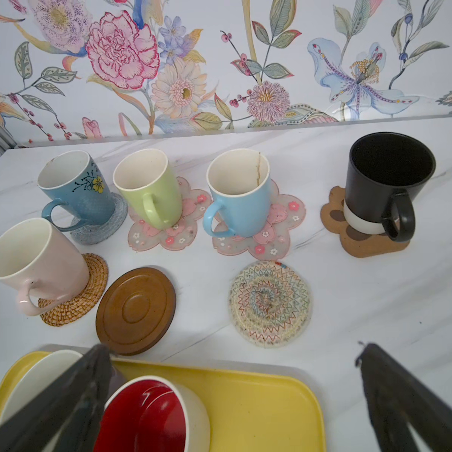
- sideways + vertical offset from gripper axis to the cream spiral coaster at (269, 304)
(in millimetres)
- It's 50 mm to the right and 153 mm down in the gripper's frame.
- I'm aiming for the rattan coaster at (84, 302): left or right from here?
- From what I can see, left.
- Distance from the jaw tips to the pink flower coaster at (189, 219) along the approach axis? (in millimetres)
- 320 mm from the fingertips.
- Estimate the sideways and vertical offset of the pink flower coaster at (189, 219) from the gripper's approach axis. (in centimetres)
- In the tool frame, pointing the fingers straight at the pink flower coaster at (189, 219) calls for a shift of 6.8 cm to the left and 11.4 cm down.
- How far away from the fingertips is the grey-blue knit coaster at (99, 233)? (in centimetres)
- Estimated at 41.7 cm.
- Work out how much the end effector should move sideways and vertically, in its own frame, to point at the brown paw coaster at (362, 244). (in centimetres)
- To line the gripper up with the brown paw coaster at (362, 244) in its own frame, it should move 18.2 cm to the right and 10.5 cm down.
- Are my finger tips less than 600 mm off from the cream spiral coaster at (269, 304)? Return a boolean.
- true
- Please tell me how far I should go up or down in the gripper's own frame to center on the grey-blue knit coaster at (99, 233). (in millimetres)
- It's 140 mm down.
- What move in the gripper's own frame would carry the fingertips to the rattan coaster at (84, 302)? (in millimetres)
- The fingertips will meet the rattan coaster at (84, 302) after a gripper-frame move of 212 mm to the left, 186 mm down and 215 mm forward.
